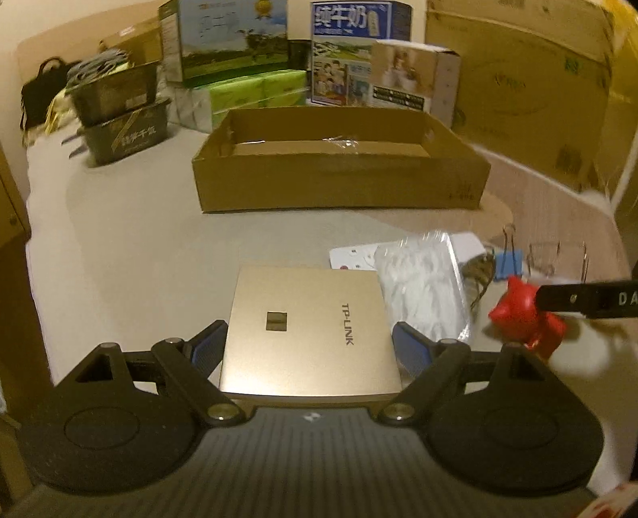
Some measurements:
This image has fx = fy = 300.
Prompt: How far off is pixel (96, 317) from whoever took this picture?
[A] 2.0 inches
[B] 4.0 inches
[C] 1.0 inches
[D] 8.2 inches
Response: [D] 8.2 inches

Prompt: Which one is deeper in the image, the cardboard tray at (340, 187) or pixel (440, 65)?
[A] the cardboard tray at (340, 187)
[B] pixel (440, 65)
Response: [B] pixel (440, 65)

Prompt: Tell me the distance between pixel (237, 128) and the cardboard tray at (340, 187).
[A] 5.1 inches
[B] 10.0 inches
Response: [B] 10.0 inches

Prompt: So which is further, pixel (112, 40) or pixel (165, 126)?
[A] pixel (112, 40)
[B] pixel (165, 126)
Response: [A] pixel (112, 40)

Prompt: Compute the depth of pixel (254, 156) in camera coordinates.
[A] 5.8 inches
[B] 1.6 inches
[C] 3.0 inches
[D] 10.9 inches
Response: [D] 10.9 inches

